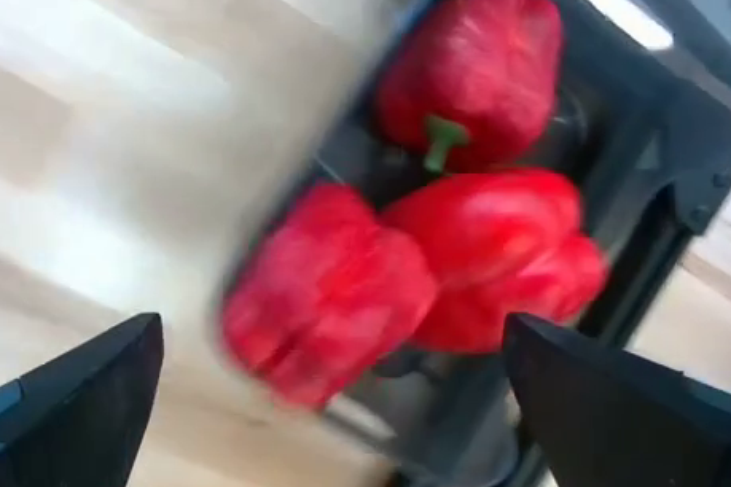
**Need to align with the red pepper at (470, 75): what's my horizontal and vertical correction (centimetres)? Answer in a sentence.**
In the plane perpendicular to the gripper's axis, the tool must move to align with the red pepper at (470, 75) by 5.4 centimeters to the right and 5.1 centimeters up.

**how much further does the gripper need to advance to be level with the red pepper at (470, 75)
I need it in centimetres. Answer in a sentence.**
For the fingertips to be even with the red pepper at (470, 75), the arm must advance 11.1 centimeters.

